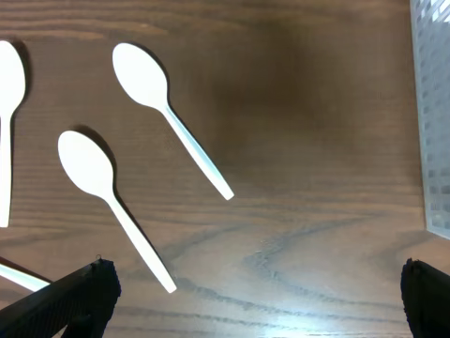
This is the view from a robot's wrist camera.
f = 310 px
* **fingertip proximity the white plastic utensil at (4, 69) or the white spoon at (139, 73):** the white spoon
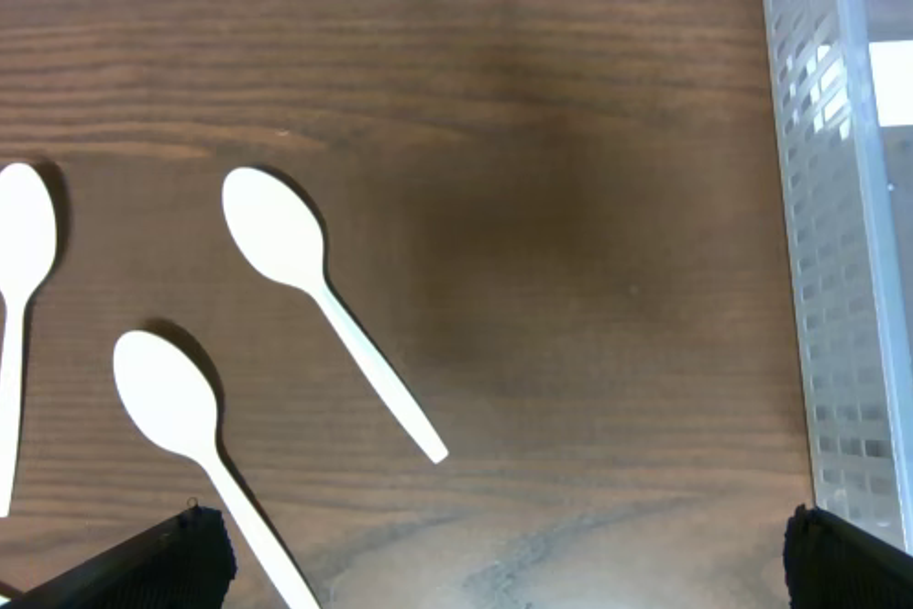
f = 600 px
* **fingertip proximity the white plastic utensil at (21, 210) or the white spoon at (272, 222):** the white spoon
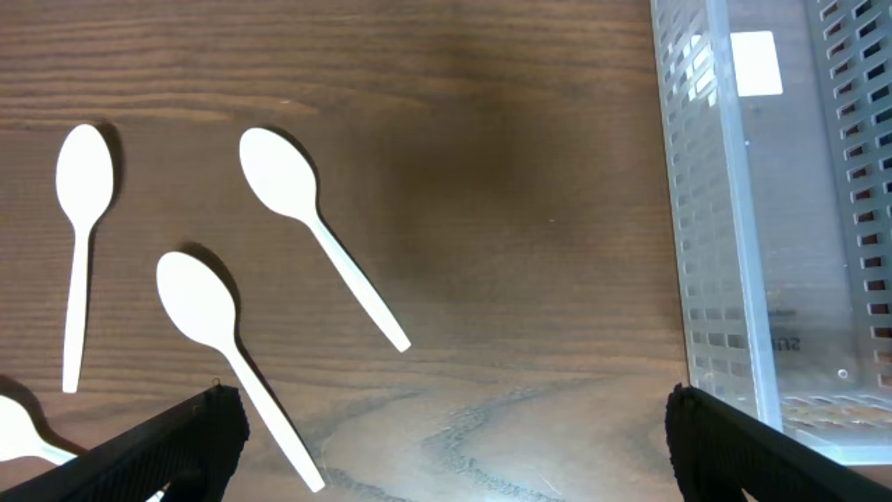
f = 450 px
* **fingertip proximity the white spoon at (276, 168) or the white plastic utensil at (85, 173):** the white spoon
